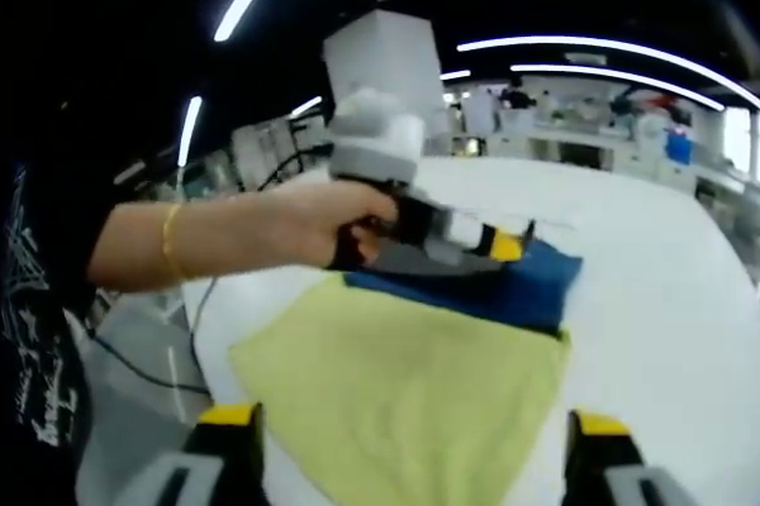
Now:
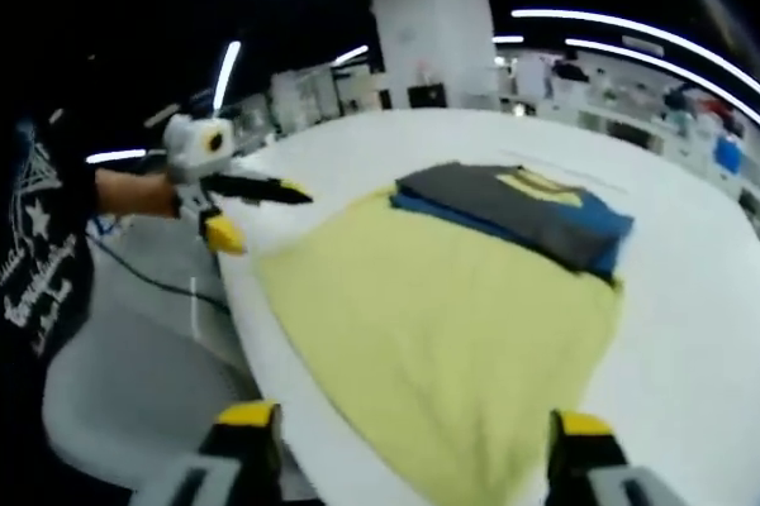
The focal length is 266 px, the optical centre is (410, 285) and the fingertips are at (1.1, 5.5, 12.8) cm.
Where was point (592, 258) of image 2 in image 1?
[537, 314]
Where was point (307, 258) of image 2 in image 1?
[274, 344]
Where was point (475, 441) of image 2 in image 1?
[437, 505]
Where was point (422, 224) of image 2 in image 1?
[375, 302]
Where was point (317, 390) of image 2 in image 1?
[298, 472]
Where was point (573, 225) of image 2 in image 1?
[519, 284]
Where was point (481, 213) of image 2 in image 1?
[431, 286]
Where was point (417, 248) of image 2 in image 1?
[371, 331]
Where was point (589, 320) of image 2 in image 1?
[534, 380]
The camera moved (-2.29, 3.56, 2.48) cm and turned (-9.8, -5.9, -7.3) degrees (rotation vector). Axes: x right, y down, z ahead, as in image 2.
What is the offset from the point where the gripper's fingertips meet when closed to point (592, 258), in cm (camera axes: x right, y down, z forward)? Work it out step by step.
Same point in image 1: (537, 314)
Lens distortion: too large to triangulate
Estimated depth ≈ 22.0 cm
Right of the camera ≈ 18.2 cm
Down from the camera ≈ -2.7 cm
Offset = (right, down, depth) - fingertips = (18.2, -2.7, 22.0) - (1.1, 5.5, 12.8) = (17.1, -8.2, 9.2) cm
Would the fingertips close on that exact spot? no
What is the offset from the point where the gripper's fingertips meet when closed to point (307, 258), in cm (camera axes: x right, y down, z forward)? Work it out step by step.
Same point in image 1: (274, 344)
Lens distortion: too large to triangulate
Estimated depth ≈ 30.3 cm
Right of the camera ≈ -12.4 cm
Down from the camera ≈ -3.3 cm
Offset = (right, down, depth) - fingertips = (-12.4, -3.3, 30.3) - (1.1, 5.5, 12.8) = (-13.5, -8.8, 17.5) cm
Would the fingertips close on that exact spot? no
